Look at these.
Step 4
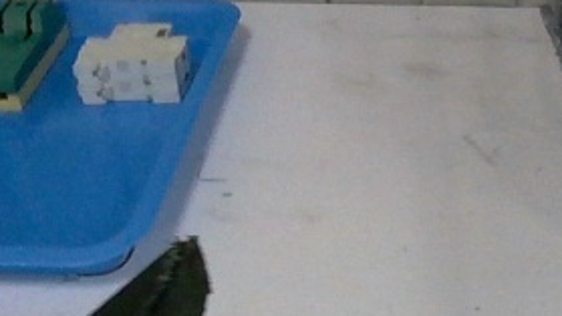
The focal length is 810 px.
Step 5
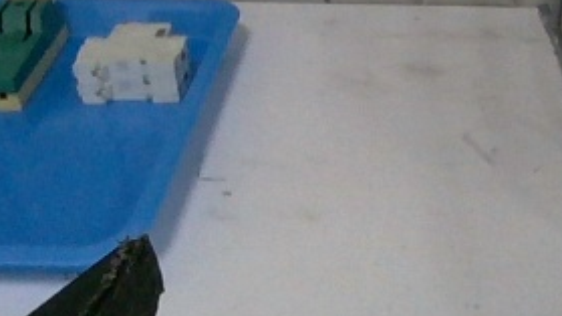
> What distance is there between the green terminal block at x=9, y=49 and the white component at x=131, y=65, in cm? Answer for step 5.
Looks like 10.6 centimetres.
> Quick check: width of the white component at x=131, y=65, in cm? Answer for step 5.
I'd estimate 8.0 centimetres.
